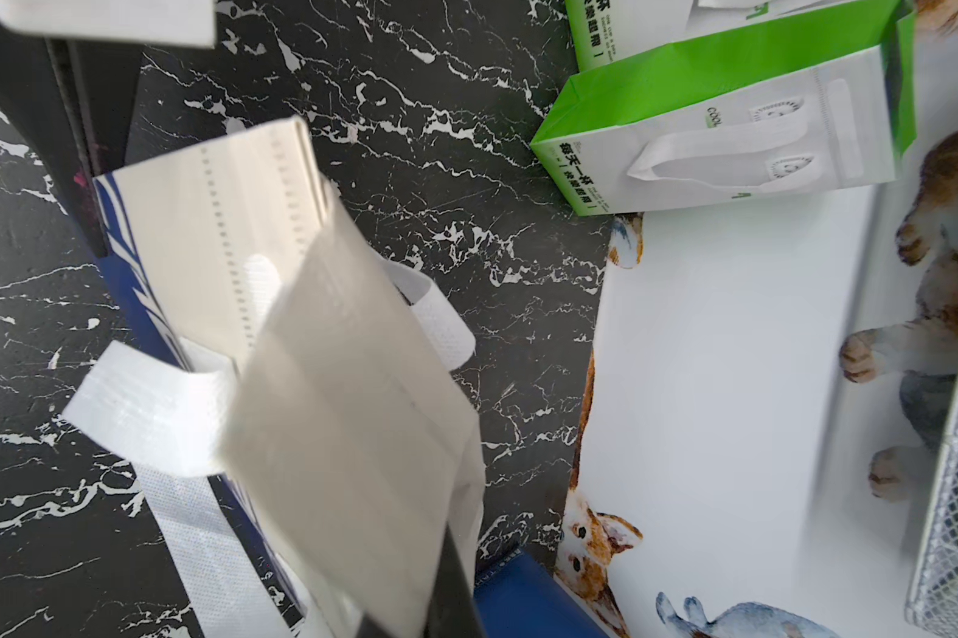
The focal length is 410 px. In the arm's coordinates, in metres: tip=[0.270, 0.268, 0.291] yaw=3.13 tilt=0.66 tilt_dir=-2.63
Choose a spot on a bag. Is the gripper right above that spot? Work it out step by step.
Bag: at (775, 107)
Where the gripper would land: (232, 319)
Error right in the picture: about 0.327 m
Error up in the picture: about 0.146 m
Picture right, in the arm's axes = (cos(yaw), sin(yaw)) = (cos(3.13), sin(3.13)) = (-1.000, 0.012)
Picture up, in the arm's axes = (-sin(yaw), cos(yaw)) = (-0.012, -1.000)
Move = error right * picture right + error up * picture up = 0.327 * (-1.000, 0.012) + 0.146 * (-0.012, -1.000) = (-0.329, -0.142) m
Goal = tip + move = (0.270, 0.268) + (-0.329, -0.142) = (-0.059, 0.126) m
Length of the move = sqrt((-0.329)^2 + (-0.142)^2) = 0.358 m
Lined up (within 0.02 m)? 0.358 >= 0.02, so no
